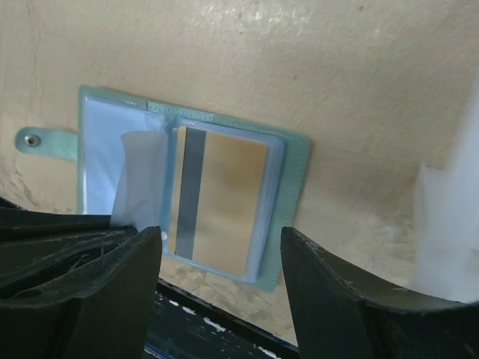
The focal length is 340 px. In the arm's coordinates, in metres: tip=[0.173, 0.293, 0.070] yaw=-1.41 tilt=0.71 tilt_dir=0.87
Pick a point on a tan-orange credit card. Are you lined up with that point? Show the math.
Tan-orange credit card: at (221, 160)
Where the gripper would land if lowered straight down: (270, 196)
Offset right in the image ~ -0.031 m
Offset up in the image ~ 0.018 m
Image right, in the arm's axes = (cos(yaw), sin(yaw)) = (cos(-1.41), sin(-1.41)) = (0.160, -0.987)
Image up, in the arm's axes = (-sin(yaw), cos(yaw)) = (0.987, 0.160)
Move = offset right * image right + offset up * image up = -0.031 * (0.160, -0.987) + 0.018 * (0.987, 0.160) = (0.013, 0.033) m
Goal = tip + move = (0.173, 0.293) + (0.013, 0.033) = (0.186, 0.326) m
Distance to move = sqrt(0.013**2 + 0.033**2) = 0.035 m
Lined up (within 0.02 m)? 0.035 >= 0.02, so no
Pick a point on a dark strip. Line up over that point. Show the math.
Dark strip: at (196, 135)
Where the gripper would land if lowered straight down: (270, 196)
Offset right in the image ~ -0.048 m
Offset up in the image ~ 0.033 m
Image right, in the arm's axes = (cos(yaw), sin(yaw)) = (cos(-1.41), sin(-1.41)) = (0.160, -0.987)
Image up, in the arm's axes = (-sin(yaw), cos(yaw)) = (0.987, 0.160)
Move = offset right * image right + offset up * image up = -0.048 * (0.160, -0.987) + 0.033 * (0.987, 0.160) = (0.025, 0.053) m
Goal = tip + move = (0.173, 0.293) + (0.025, 0.053) = (0.198, 0.346) m
Distance to move = sqrt(0.025**2 + 0.053**2) = 0.059 m
Lined up to begin with (within 0.02 m)? 0.059 >= 0.02, so no
